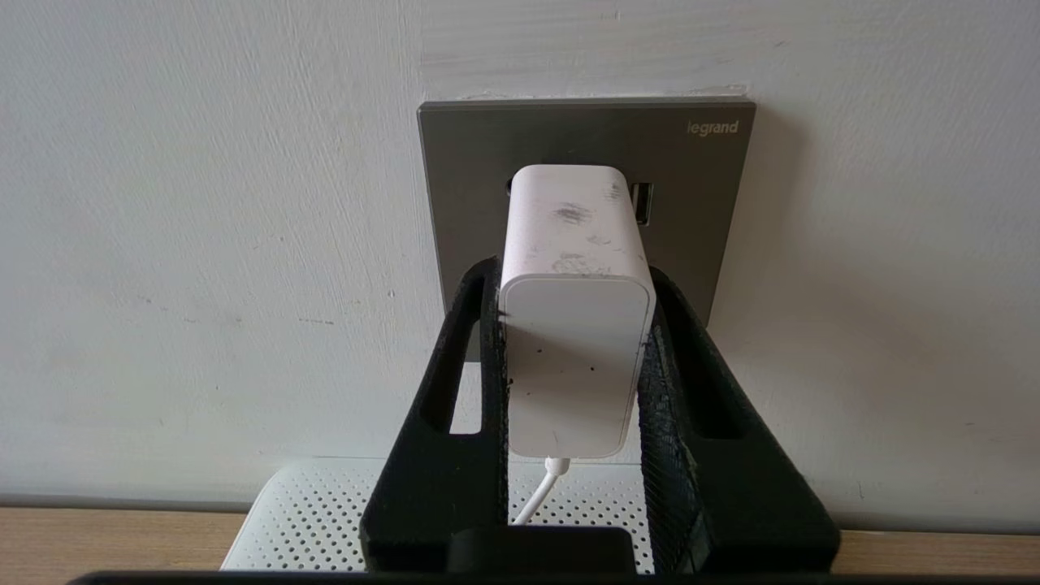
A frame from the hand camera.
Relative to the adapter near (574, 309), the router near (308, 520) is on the left in the image.
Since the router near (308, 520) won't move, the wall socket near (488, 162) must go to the left in the image to meet it.
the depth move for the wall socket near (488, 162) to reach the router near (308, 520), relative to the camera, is farther
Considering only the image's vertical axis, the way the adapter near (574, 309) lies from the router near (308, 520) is up.
